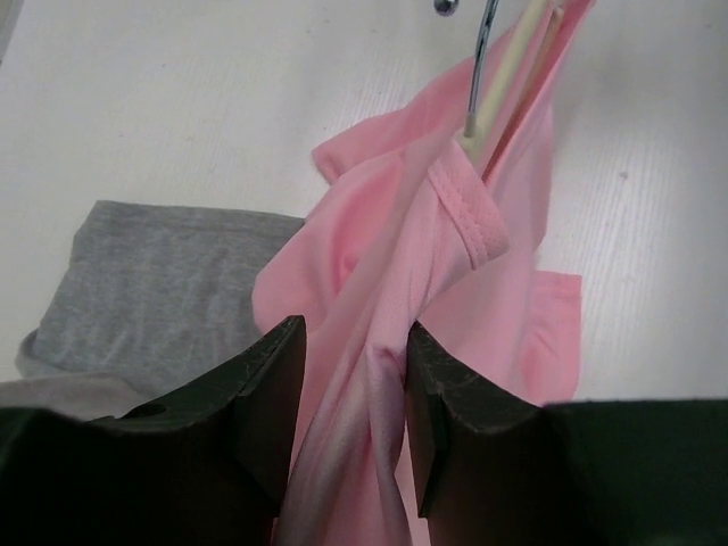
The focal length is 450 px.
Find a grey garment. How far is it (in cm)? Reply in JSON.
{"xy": [150, 307], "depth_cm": 37.8}
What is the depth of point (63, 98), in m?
0.41
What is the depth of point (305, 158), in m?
0.39
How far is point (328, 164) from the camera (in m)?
0.38
